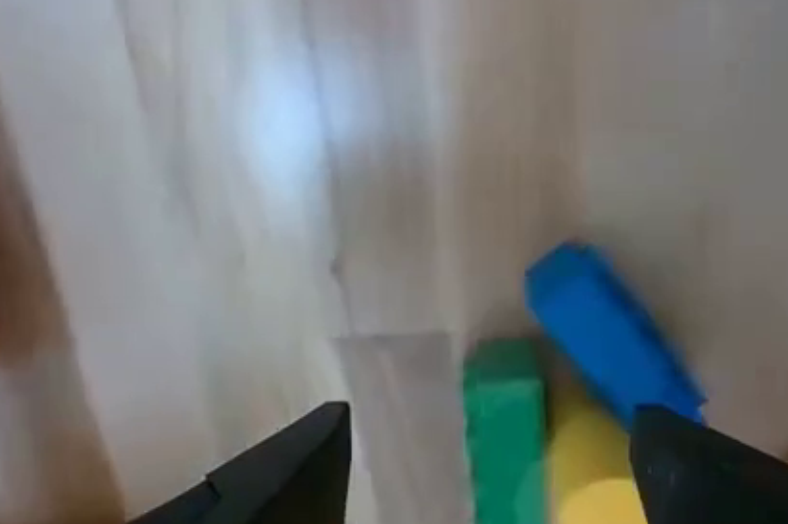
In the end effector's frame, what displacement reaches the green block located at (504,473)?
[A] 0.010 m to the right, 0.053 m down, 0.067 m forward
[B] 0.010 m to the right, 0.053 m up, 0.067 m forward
A
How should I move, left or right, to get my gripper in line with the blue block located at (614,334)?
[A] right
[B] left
A
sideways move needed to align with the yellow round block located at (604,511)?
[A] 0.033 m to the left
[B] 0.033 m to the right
B
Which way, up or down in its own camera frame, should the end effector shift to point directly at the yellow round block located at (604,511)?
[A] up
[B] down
B
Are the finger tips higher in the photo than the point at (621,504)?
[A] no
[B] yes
B
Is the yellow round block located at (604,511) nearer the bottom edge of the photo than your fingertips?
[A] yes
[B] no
A
